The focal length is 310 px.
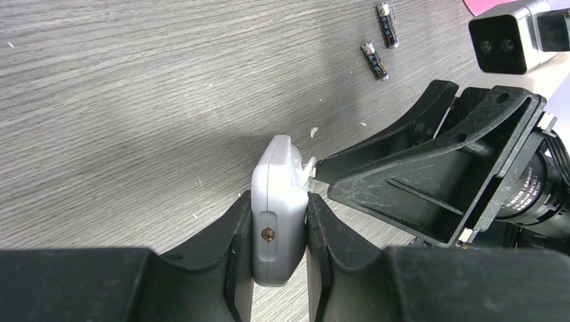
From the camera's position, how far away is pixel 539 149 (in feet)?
0.689

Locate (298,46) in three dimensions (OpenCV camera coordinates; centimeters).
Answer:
(1.1, -8.8, 23.9)

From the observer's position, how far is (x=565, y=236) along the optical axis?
9.23 inches

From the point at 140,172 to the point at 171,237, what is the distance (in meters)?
0.047

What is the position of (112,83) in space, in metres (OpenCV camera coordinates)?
(-0.092, -0.041, 0.166)

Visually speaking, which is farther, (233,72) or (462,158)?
(233,72)

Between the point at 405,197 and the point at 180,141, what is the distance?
0.142 m

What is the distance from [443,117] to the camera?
0.228 m

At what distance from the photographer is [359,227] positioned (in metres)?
0.321

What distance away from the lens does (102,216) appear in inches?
6.76

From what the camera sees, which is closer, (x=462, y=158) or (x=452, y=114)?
(x=462, y=158)

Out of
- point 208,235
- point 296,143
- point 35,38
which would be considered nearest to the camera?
point 208,235

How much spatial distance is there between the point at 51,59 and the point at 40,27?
0.014 meters

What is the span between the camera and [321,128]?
0.266 m

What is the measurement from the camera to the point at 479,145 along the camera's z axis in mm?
179

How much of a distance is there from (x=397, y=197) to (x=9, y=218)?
20.4 cm

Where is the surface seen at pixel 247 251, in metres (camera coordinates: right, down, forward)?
(-0.013, 0.031, 0.106)

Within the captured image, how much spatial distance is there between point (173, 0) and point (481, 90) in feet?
0.667

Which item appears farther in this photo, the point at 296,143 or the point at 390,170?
the point at 296,143

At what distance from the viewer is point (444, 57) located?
379 millimetres

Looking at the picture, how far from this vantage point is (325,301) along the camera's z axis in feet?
0.223

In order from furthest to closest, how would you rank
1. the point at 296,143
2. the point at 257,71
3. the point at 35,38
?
the point at 296,143
the point at 257,71
the point at 35,38

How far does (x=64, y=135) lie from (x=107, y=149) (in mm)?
21
